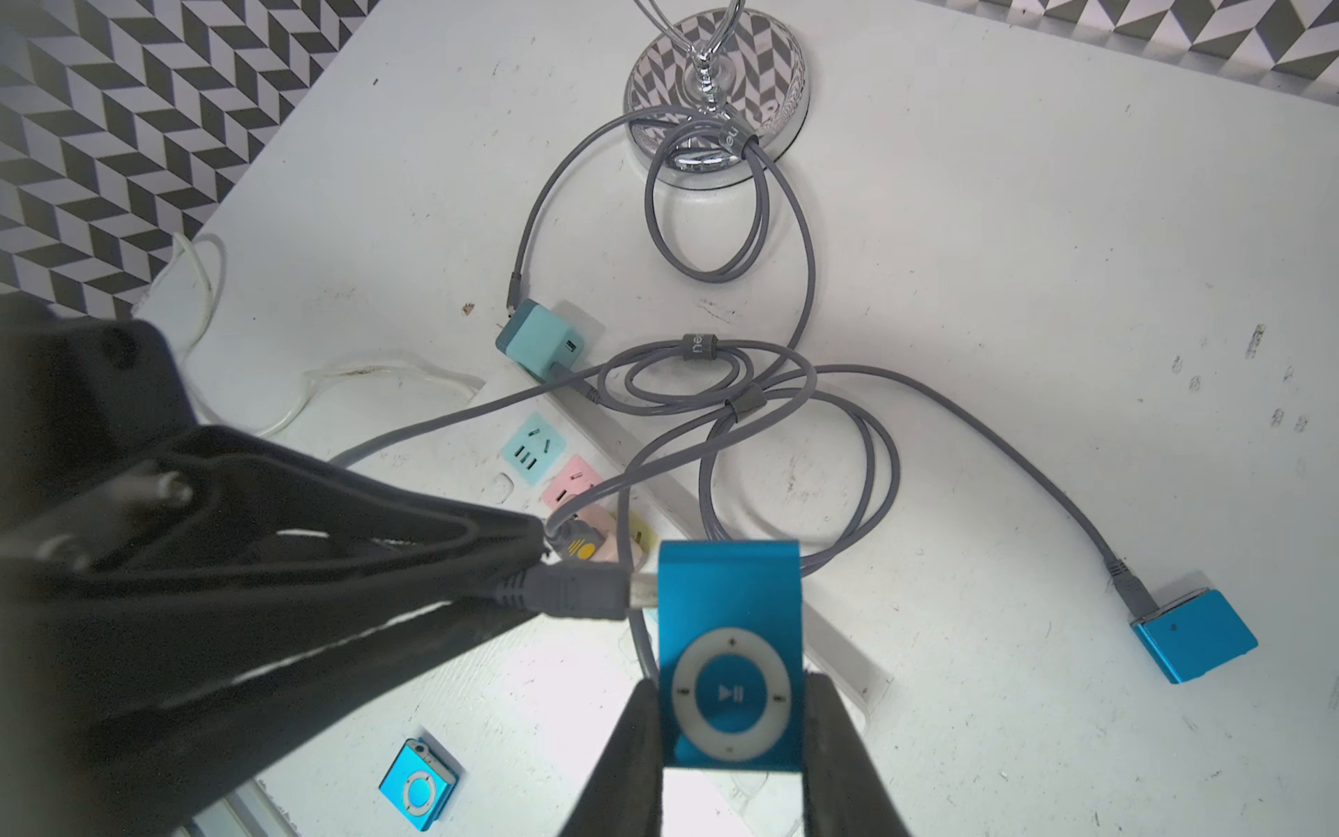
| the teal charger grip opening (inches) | 2.2 |
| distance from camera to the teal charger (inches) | 12.8 |
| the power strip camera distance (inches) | 10.4 |
